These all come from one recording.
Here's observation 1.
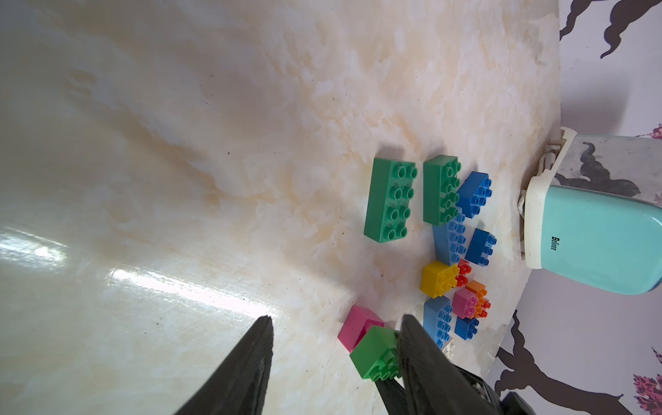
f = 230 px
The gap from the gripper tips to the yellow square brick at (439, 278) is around 21 cm.
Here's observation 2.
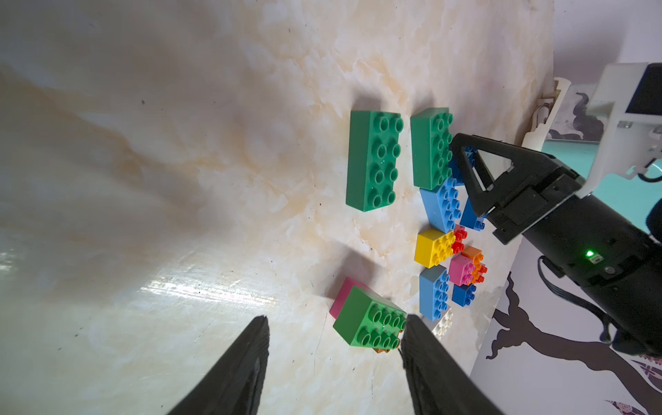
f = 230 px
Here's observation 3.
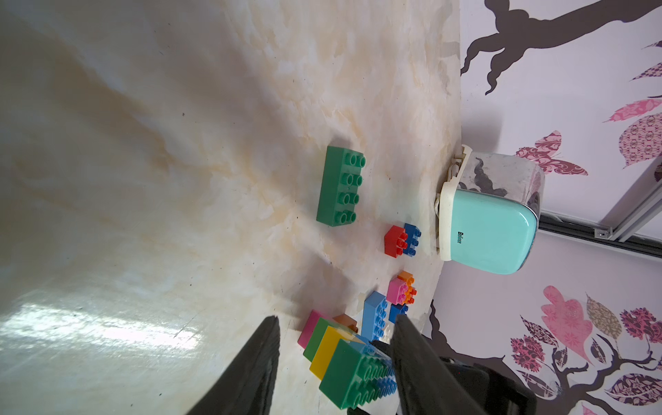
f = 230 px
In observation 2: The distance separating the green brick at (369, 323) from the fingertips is 8 cm.
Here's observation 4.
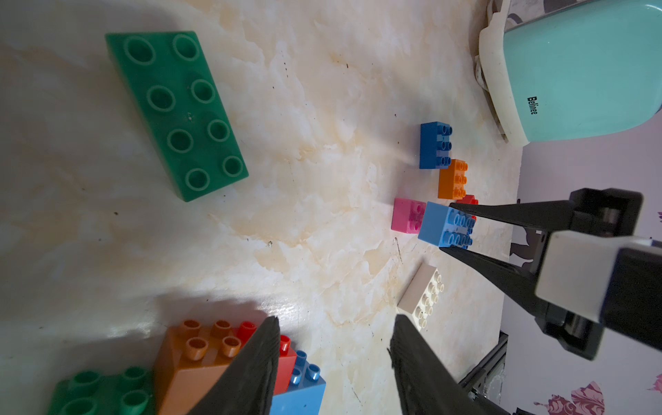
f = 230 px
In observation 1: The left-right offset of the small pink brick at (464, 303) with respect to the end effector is 20 cm to the right.
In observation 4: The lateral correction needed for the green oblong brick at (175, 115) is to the left.
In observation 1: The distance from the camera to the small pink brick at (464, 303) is 35 cm.
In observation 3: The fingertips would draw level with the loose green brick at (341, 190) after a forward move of 12 cm.
